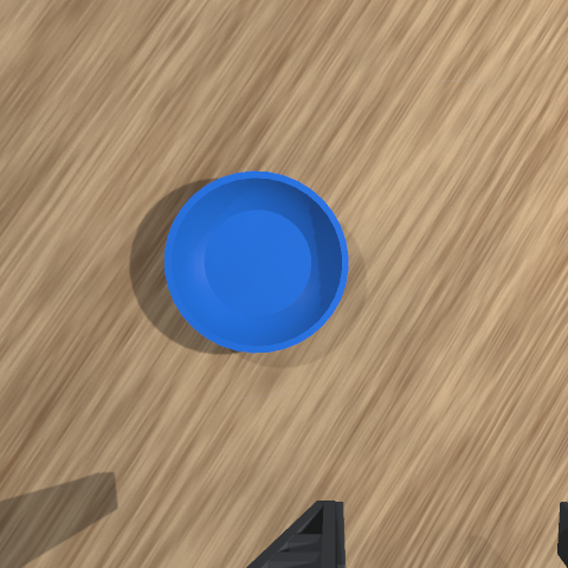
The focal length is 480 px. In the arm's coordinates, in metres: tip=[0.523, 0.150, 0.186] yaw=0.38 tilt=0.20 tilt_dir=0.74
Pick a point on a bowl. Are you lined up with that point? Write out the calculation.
Bowl: at (256, 262)
Going straight down, the gripper lands at: (344, 395)
Gap right in the image ≈ -0.041 m
Gap up in the image ≈ 0.064 m
Image right, in the arm's axes = (cos(yaw), sin(yaw)) = (cos(0.38), sin(0.38)) = (0.929, 0.371)
Image up, in the arm's axes = (-sin(yaw), cos(yaw)) = (-0.371, 0.929)
Move = gap right × image right + gap up × image up = -0.041 × (0.929, 0.371) + 0.064 × (-0.371, 0.929) = (-0.062, 0.044) m
Target = tip + move = (0.523, 0.150) + (-0.062, 0.044) = (0.461, 0.194) m
Distance to move = √((-0.062)² + 0.044²) = 0.076 m
Lined up (within 0.02 m)? 0.076 ≥ 0.02, so no
